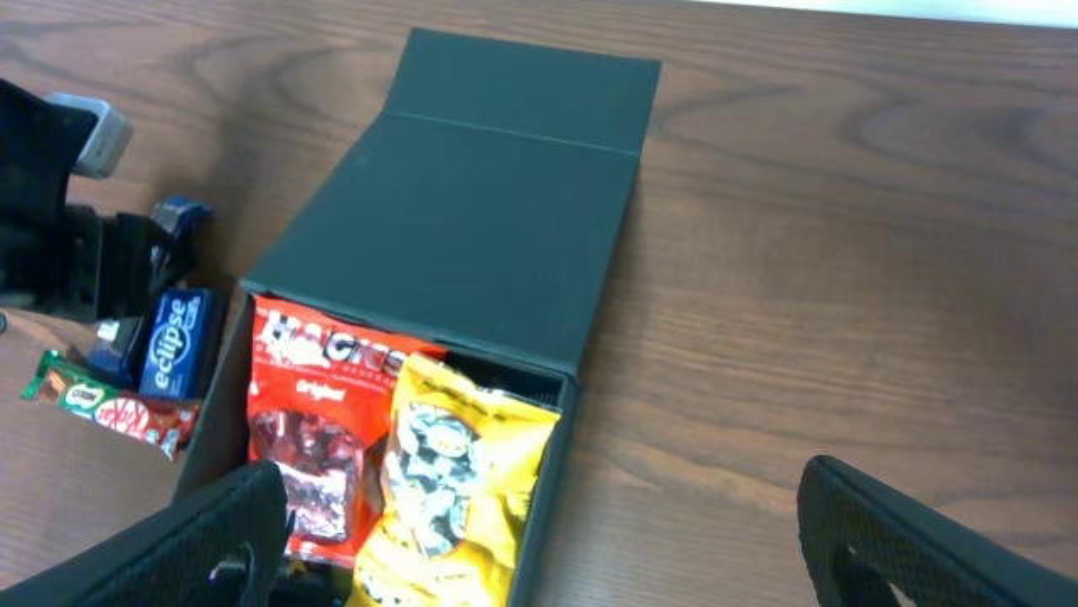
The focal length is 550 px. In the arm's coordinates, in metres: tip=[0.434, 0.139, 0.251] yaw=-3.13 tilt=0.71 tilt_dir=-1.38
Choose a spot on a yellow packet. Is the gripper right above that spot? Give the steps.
Yellow packet: at (469, 435)
Spot straight below the gripper: (595, 466)
Offset right in the picture ~ -0.061 m
Offset up in the picture ~ 0.016 m
Picture right, in the arm's axes = (cos(yaw), sin(yaw)) = (cos(-3.13), sin(-3.13)) = (-1.000, -0.012)
Picture up, in the arm's axes = (-sin(yaw), cos(yaw)) = (0.012, -1.000)
Move = offset right * picture right + offset up * picture up = -0.061 * (-1.000, -0.012) + 0.016 * (0.012, -1.000) = (0.061, -0.015) m
Target = tip + move = (0.434, 0.139) + (0.061, -0.015) = (0.495, 0.124) m
Distance to move = sqrt(0.061**2 + (-0.015)**2) = 0.063 m
Lined up (within 0.02 m)? 0.063 >= 0.02, so no
